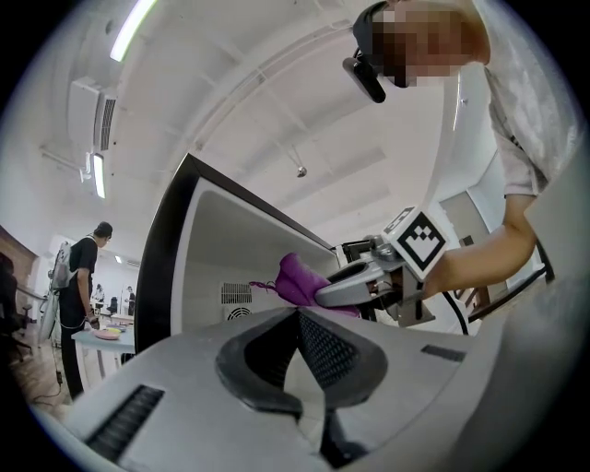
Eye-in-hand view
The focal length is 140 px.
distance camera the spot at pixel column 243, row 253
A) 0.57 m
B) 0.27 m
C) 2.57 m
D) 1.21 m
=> B
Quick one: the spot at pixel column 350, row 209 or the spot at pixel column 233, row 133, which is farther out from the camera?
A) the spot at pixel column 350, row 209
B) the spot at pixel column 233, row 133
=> A
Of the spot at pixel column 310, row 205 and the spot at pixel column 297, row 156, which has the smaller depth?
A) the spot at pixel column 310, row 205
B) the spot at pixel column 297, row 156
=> B
